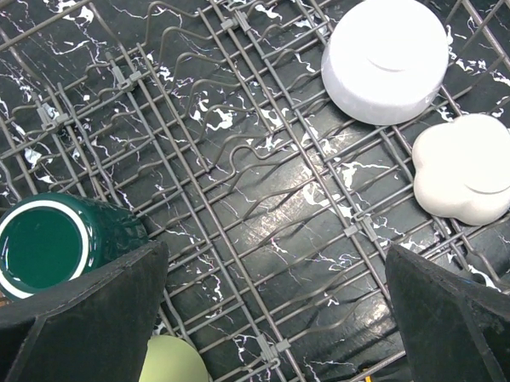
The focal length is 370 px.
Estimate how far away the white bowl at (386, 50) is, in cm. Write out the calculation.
Physical size ≈ 10.3 cm
Opposite edges: (322, 62), (447, 62)
Apparent size = 447 - 322 = 125 px
Distance from the camera = focal length * physical size / apparent size = 370 * 10.3 / 125 = 30.5 cm
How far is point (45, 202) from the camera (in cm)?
25.4
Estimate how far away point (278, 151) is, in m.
0.347
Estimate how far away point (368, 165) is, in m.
0.339
